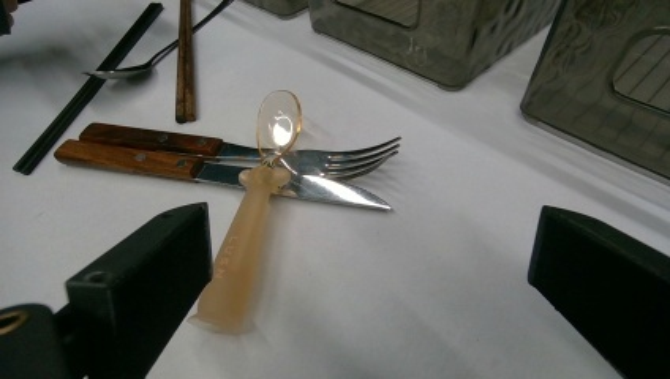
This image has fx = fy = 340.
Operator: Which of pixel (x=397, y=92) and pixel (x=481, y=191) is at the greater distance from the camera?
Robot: Pixel (x=397, y=92) is the farther one.
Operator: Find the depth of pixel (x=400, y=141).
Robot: About 19.8cm.
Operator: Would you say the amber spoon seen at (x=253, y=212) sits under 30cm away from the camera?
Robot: Yes.
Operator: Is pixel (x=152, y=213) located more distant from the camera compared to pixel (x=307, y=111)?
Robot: No.
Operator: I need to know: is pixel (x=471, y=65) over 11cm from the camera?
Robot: Yes.
